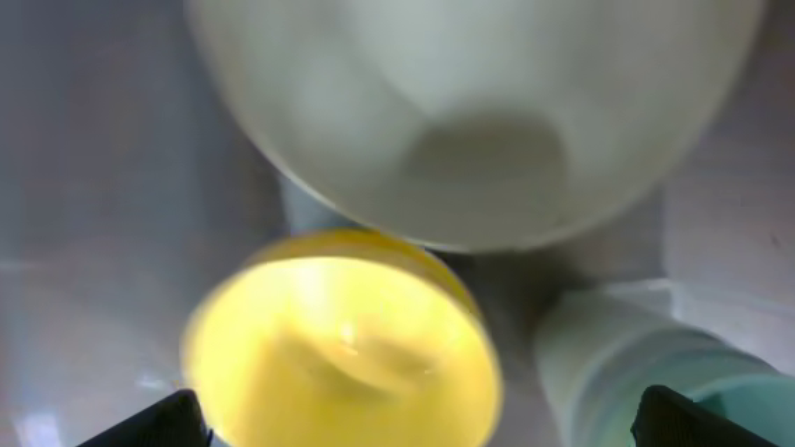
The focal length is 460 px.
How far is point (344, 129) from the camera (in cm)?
21.4
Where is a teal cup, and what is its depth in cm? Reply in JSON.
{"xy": [788, 416], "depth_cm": 14.3}
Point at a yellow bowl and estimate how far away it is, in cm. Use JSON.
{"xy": [344, 366], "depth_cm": 21.7}
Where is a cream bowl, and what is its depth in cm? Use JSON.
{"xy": [465, 113], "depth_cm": 23.0}
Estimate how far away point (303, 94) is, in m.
0.202
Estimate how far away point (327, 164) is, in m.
0.197
